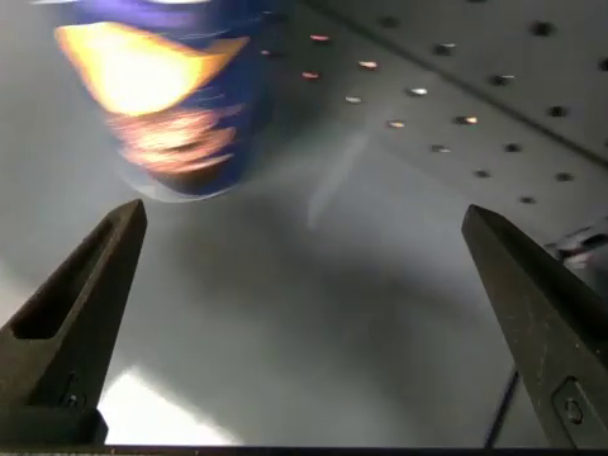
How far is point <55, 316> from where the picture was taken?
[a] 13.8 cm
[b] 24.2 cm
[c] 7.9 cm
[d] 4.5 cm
c

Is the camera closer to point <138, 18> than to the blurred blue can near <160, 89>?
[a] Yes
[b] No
a

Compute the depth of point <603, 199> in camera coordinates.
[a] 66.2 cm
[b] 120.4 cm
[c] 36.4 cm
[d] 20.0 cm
d

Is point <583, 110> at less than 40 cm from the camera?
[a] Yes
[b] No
a

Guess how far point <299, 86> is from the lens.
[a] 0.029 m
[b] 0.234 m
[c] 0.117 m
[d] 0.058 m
b

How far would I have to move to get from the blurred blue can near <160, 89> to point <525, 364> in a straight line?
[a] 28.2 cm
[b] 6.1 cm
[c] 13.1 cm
c

